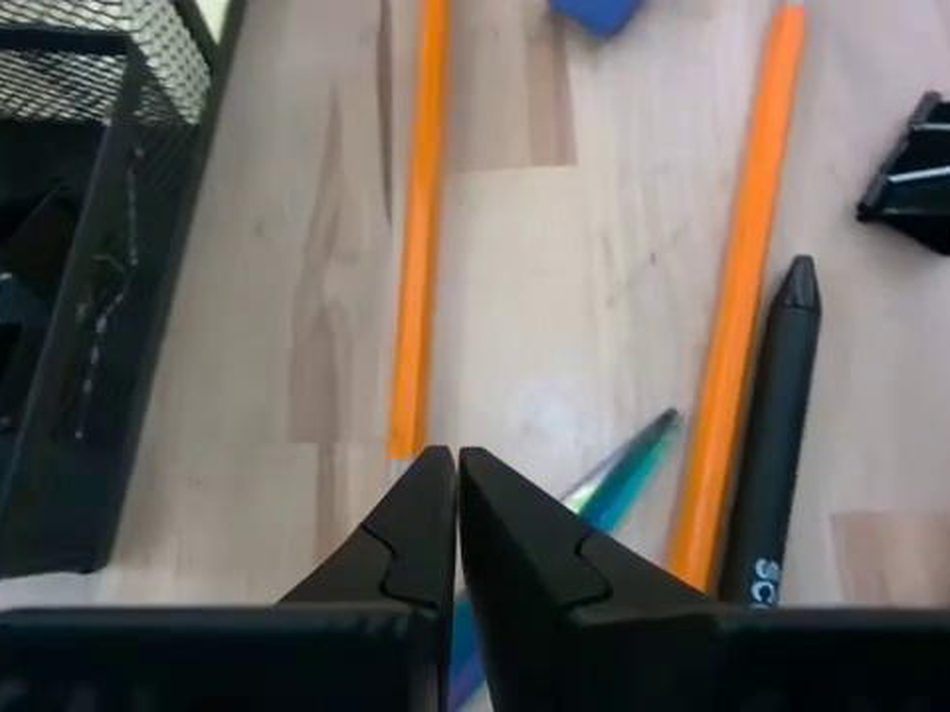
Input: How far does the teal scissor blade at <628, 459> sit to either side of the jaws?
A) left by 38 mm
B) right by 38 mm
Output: B)
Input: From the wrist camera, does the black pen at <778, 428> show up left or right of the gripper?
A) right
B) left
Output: A)
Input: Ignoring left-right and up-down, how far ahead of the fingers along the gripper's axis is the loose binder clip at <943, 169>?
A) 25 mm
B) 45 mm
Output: B)
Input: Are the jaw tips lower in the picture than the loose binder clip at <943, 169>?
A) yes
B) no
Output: A)
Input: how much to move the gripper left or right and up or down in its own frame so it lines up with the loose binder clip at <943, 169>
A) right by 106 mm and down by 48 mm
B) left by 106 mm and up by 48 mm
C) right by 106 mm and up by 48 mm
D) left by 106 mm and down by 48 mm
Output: C)
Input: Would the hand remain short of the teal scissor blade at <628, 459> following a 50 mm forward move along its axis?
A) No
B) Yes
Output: A)
